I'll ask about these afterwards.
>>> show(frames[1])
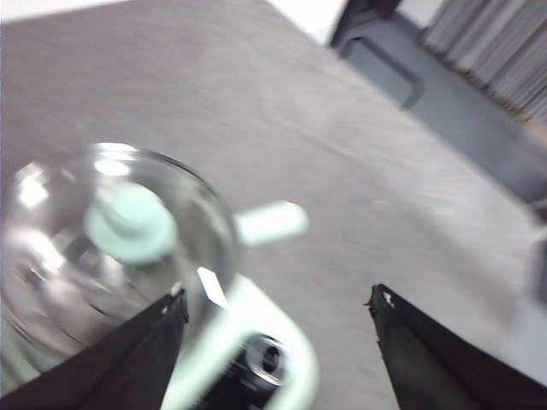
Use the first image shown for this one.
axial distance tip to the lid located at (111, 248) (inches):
4.4
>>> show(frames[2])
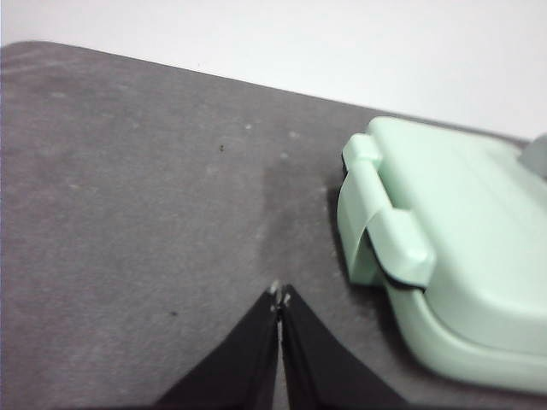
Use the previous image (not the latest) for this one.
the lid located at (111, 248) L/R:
left
